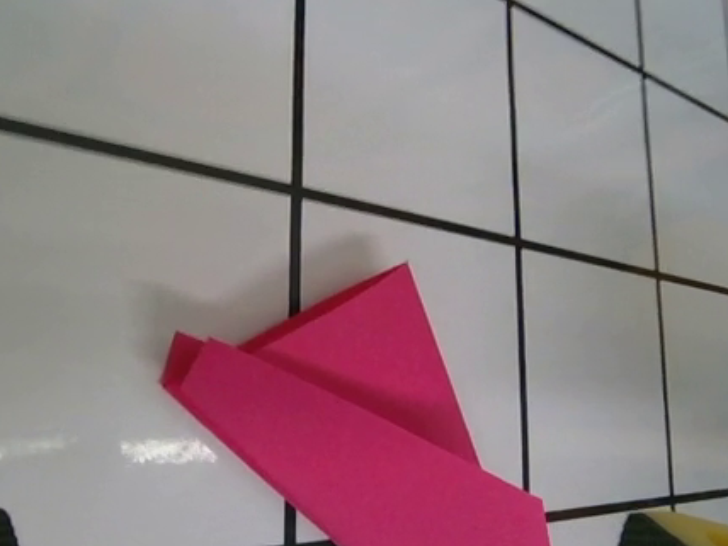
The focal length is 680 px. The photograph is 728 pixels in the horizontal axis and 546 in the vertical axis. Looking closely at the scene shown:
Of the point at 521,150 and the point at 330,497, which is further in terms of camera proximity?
the point at 521,150

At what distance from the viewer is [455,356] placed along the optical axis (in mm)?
227

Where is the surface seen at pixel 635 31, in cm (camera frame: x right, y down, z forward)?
(13.1, -11.7, 34.1)

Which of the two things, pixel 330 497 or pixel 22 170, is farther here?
pixel 330 497

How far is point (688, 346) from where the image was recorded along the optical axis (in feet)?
1.078

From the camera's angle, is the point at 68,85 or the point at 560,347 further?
the point at 560,347

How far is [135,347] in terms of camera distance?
158mm

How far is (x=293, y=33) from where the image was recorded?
0.668 feet

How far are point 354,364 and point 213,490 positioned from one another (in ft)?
0.160

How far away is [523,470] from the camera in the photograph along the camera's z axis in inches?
9.48

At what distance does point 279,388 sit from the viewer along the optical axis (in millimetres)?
169

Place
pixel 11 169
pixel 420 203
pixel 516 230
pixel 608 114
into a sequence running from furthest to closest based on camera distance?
1. pixel 608 114
2. pixel 516 230
3. pixel 420 203
4. pixel 11 169

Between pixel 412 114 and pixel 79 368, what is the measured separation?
13.8 centimetres

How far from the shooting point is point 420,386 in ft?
0.662

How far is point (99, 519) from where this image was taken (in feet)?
0.479

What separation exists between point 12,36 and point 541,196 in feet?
0.639

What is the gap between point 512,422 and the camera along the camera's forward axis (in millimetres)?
241

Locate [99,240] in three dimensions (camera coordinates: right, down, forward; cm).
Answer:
(-6.3, -0.8, 15.6)

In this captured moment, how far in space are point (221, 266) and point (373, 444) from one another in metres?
0.063

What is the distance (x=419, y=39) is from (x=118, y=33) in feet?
0.362

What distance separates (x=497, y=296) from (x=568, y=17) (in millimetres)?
140

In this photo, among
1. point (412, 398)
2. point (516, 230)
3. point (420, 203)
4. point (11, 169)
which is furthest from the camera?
point (516, 230)

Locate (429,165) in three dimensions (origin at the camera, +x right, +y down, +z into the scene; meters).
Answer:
(0.022, -0.036, 0.233)
